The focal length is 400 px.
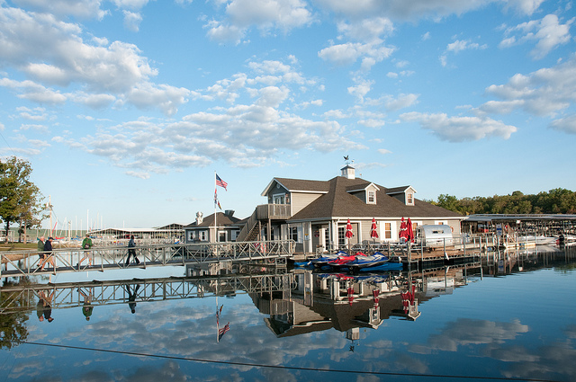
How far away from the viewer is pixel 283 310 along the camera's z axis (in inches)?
593

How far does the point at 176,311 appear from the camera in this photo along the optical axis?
1517 centimetres

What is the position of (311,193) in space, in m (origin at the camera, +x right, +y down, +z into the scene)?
(2.32, 0.26, 38.41)

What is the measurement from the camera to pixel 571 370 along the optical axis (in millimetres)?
8383

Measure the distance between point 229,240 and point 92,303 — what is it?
31.8 meters

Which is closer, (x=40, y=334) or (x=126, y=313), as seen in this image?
(x=40, y=334)

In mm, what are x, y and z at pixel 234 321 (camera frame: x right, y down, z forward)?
(-1816, 4427, 13398)

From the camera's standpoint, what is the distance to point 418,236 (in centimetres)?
3400

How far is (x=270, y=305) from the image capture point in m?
16.3

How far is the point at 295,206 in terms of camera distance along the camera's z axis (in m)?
37.2

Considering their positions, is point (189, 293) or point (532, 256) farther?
point (532, 256)

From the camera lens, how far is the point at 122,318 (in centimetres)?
1407

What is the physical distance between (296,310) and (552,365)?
831 cm

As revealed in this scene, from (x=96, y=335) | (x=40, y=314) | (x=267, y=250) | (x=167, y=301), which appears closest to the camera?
(x=96, y=335)

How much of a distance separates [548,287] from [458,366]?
14.5 meters

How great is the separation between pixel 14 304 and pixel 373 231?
77.4ft

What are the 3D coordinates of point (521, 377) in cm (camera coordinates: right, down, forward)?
(474, 380, 802)

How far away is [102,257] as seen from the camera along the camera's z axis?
2359 cm

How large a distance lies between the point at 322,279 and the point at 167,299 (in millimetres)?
9409

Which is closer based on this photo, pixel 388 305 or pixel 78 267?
pixel 388 305

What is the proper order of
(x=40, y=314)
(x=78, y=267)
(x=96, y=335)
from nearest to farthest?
(x=96, y=335), (x=40, y=314), (x=78, y=267)

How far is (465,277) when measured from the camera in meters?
24.4

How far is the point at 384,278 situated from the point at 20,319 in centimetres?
1842
